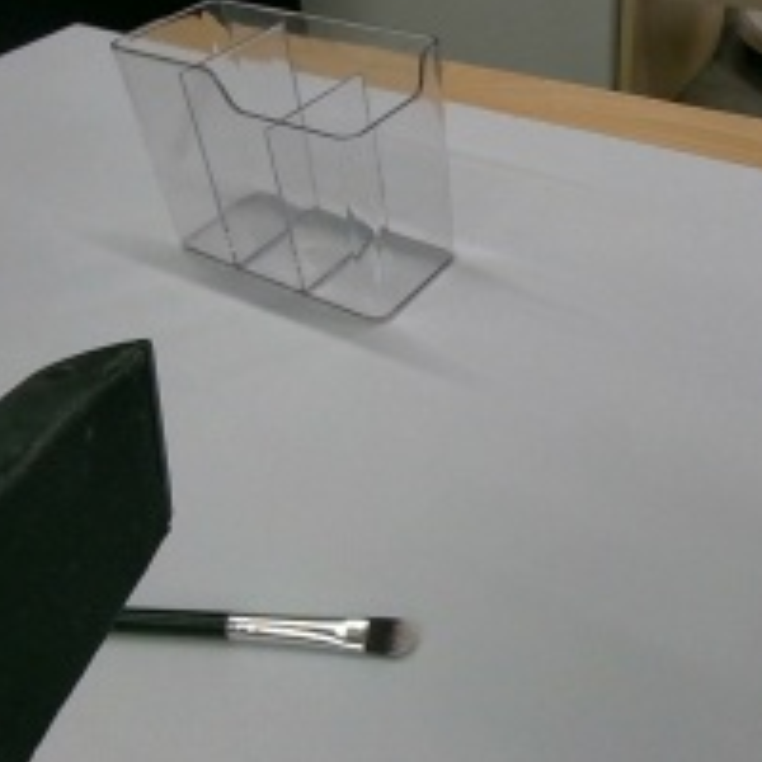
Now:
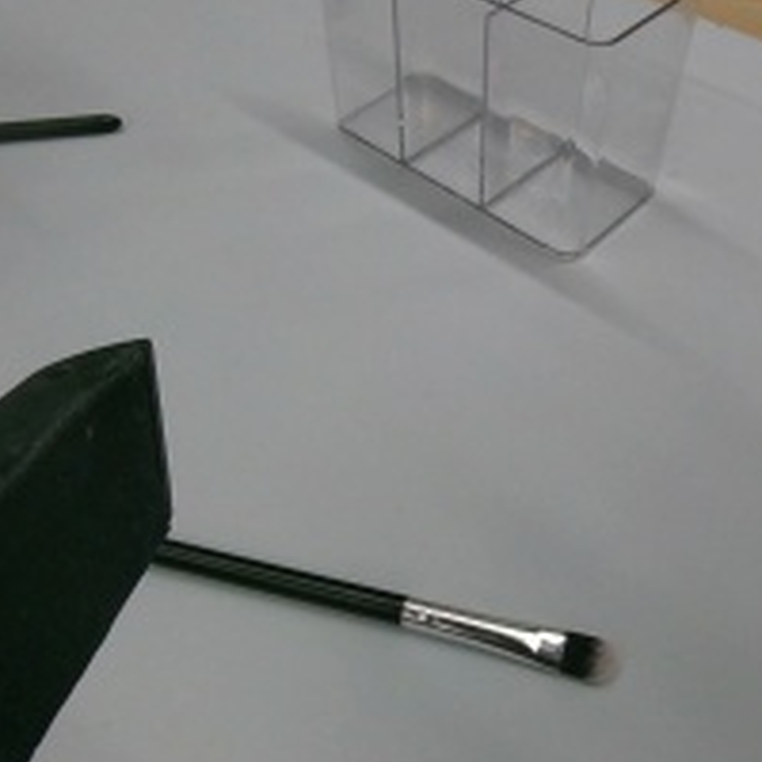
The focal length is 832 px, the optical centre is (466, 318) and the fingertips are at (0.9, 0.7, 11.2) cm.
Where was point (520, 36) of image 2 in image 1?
[293, 142]
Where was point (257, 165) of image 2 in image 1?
[109, 288]
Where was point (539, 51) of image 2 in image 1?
[312, 152]
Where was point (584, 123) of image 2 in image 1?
[366, 205]
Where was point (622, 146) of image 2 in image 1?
[409, 220]
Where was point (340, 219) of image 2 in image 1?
[184, 321]
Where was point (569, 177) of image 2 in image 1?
[376, 255]
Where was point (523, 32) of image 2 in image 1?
[295, 139]
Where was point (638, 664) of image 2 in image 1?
[437, 637]
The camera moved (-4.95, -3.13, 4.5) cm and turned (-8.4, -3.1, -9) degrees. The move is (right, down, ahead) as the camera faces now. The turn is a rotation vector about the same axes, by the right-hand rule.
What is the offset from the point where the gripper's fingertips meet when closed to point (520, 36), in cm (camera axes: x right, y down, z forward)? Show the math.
Same point in image 1: (293, 142)
Lens distortion: small
With the camera's turn undone = (293, 142) rotated by (8.4, 3.1, 9) degrees = (373, -11)
Parallax in x = 373 − 520 = -147 px
Pixels from centre = 373 − 466 = -93 px
Depth = (focal length × move right − pixels from centre × move ahead) / parallax = (832 × (-4.95) − (-93) × 4.5) / (-147) = (-4118.4 − (-418.5)) / (-147) = -3699.9 / (-147) = 25.2 cm
Right of the camera = (x − centre x) × depth / focal length = (520 − 466) × 25.2 / 832 = 1.6 cm
Down from the camera = (y − centre y) × depth / focal length = (36 − 318) × 25.2 / 832 = -8.5 cm
From the fingertips = (right, down, depth) − fingertips = (1.6, -8.5, 25.2) − (0.9, 0.7, 11.2) = (0.7, -9.2, 14.0) cm
Between the fingers? no
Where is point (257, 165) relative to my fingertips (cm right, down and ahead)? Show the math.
Same point in image 1: (109, 288)
Lens distortion: small
With the camera's turn undone = (109, 288) rotated by (8.4, 3.1, 9) degrees = (173, 114)
Parallax in x = 173 − 257 = -84 px
Pixels from centre = 173 − 466 = -293 px
Depth = (focal length × move right − pixels from centre × move ahead) / parallax = (832 × (-4.95) − (-293) × 4.5) / (-84) = (-4118.4 − (-1318.5)) / (-84) = -2799.9 / (-84) = 33.3 cm
Right of the camera = (x − centre x) × depth / focal length = (257 − 466) × 33.3 / 832 = -8.4 cm
Down from the camera = (y − centre y) × depth / focal length = (165 − 318) × 33.3 / 832 = -6.1 cm
From the fingertips = (right, down, depth) − fingertips = (-8.4, -6.1, 33.3) − (0.9, 0.7, 11.2) = (-9.3, -6.8, 22.1) cm
Between the fingers? no
